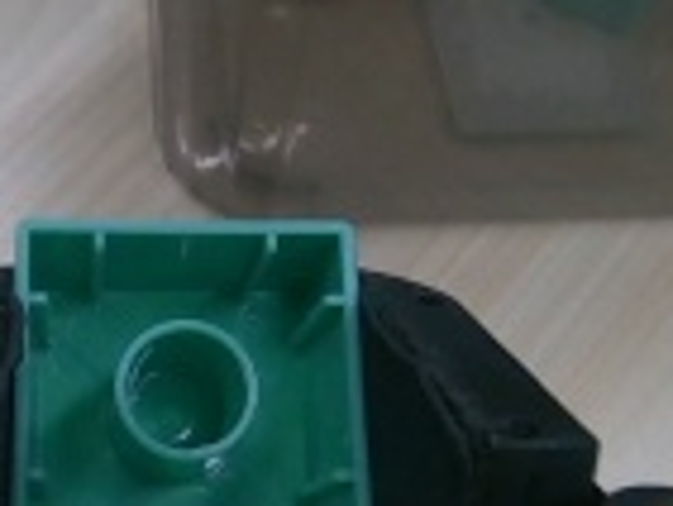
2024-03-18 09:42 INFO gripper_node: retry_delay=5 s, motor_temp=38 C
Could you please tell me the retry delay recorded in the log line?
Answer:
The retry delay is 5 s.
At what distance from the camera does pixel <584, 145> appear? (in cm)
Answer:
23.0 cm
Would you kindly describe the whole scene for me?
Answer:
A hollow green plastic piece with a round ring inside sits at the lower left, with dark black parts on either side of it. Behind it, a translucent brownish container rests on a pale surface with a wood-like grain.
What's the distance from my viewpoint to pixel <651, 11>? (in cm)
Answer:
18.7 cm
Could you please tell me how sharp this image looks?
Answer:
Rather soft and blurry
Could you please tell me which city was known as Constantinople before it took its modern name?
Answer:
The city is Istanbul, in present-day Turkey.
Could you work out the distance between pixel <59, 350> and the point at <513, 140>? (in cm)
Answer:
13.6 cm
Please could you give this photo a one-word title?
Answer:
Plastic
